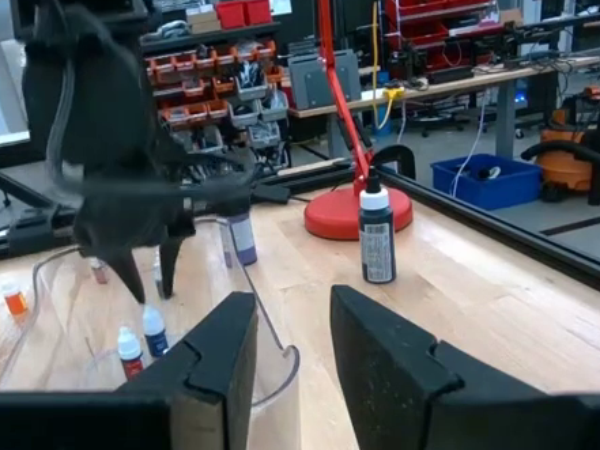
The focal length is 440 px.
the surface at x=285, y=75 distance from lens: 229 cm
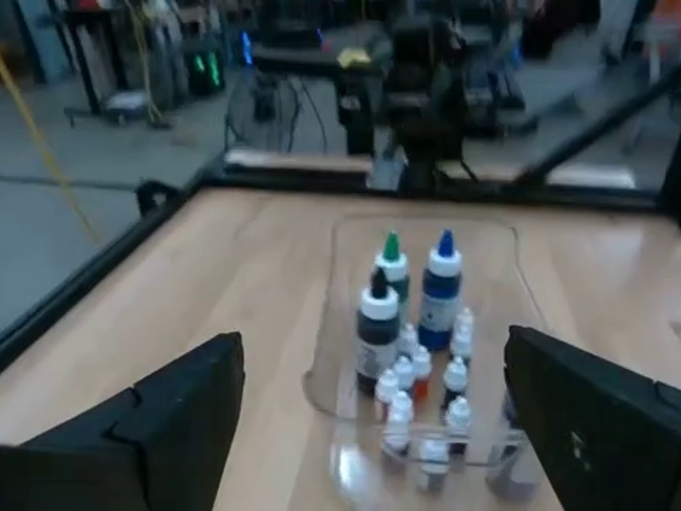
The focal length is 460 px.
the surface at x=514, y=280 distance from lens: 53 cm
